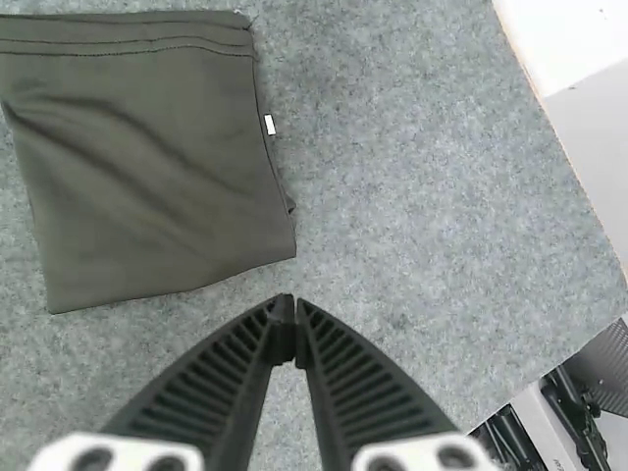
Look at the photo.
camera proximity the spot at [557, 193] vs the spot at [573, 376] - the spot at [557, 193]
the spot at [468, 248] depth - 13.7 inches
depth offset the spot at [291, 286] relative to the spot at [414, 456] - 9.5 inches
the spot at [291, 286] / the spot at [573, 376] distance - 37.8 inches
